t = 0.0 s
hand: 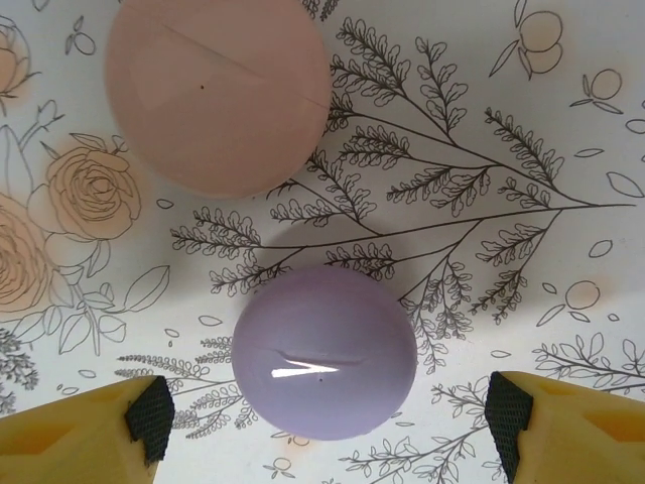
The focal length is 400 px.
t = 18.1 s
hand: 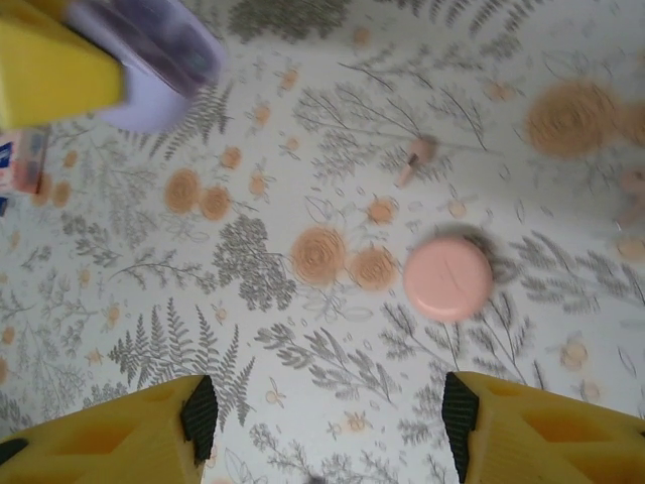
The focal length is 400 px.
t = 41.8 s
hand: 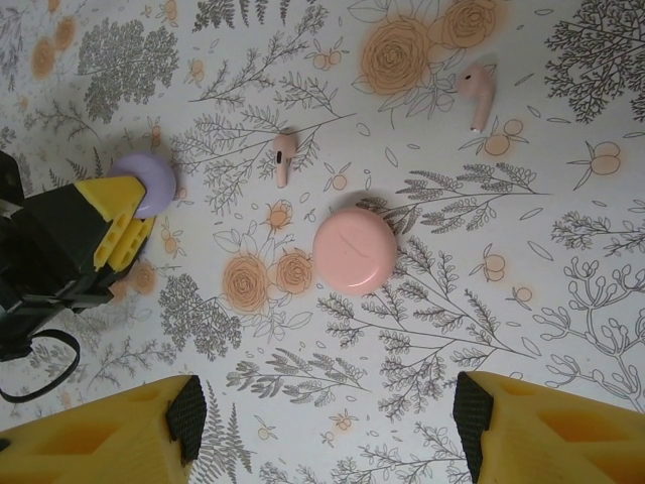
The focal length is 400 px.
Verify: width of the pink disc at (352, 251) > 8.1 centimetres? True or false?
false
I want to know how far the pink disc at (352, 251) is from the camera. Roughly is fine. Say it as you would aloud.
twenty-one centimetres
